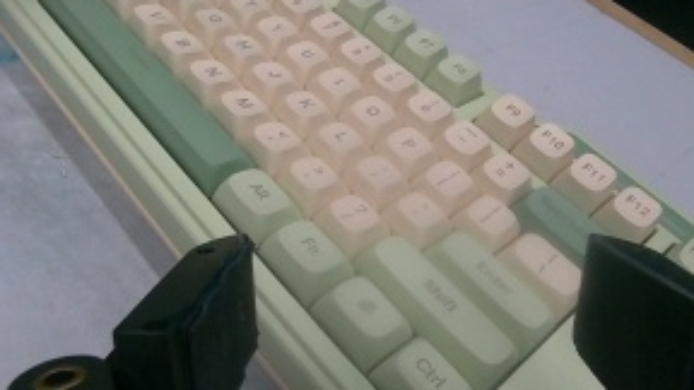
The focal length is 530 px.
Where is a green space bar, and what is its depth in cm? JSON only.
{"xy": [193, 138], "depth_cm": 15.9}
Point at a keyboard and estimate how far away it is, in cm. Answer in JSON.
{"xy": [292, 123], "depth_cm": 17.7}
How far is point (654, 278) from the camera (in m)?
0.080
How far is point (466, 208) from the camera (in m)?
0.169
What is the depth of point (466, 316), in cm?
14.1
